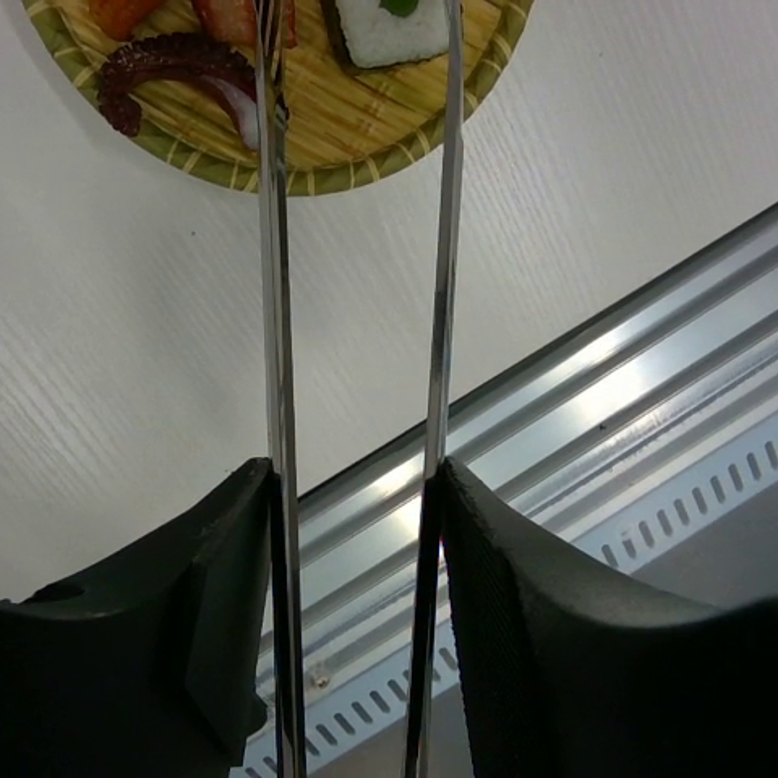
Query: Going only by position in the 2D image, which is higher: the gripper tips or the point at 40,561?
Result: The gripper tips.
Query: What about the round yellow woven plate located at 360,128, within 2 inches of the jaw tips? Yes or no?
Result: No.
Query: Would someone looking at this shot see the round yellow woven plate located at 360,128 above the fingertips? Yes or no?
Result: Yes.
